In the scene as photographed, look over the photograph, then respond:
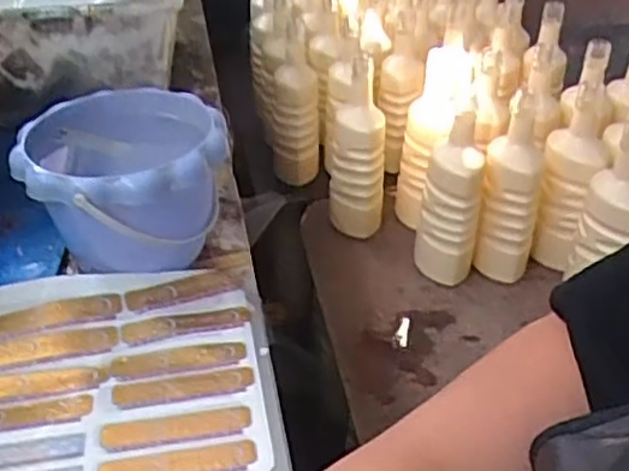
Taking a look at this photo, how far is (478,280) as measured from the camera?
103.2cm

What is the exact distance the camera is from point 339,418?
1.099m

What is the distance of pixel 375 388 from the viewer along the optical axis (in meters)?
0.852

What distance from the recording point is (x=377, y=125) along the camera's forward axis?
3.438 feet

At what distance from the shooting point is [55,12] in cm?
70.3

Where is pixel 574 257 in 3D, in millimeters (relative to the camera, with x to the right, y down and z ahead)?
(317, 27, 933)

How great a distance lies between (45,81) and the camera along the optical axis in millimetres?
766

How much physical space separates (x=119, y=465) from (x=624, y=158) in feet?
2.116

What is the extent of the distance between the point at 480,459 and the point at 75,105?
443mm

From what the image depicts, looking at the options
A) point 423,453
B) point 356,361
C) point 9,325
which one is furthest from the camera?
point 356,361

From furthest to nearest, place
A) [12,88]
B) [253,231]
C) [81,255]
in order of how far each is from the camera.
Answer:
[253,231]
[12,88]
[81,255]

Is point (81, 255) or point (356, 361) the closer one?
point (81, 255)

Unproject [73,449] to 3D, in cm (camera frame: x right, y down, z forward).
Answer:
(-14.7, 13.1, 46.3)

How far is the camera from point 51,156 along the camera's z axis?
613 mm

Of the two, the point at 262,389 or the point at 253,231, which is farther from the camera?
the point at 253,231

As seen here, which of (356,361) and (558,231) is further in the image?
(558,231)

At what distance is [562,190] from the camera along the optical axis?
39.60 inches

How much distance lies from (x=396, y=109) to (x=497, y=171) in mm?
325

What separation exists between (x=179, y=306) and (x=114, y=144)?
0.529 ft

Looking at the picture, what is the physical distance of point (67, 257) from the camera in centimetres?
61.3

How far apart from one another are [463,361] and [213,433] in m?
0.490

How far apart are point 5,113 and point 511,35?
0.832m

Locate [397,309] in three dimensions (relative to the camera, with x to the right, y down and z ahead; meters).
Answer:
(0.110, 0.098, 1.013)
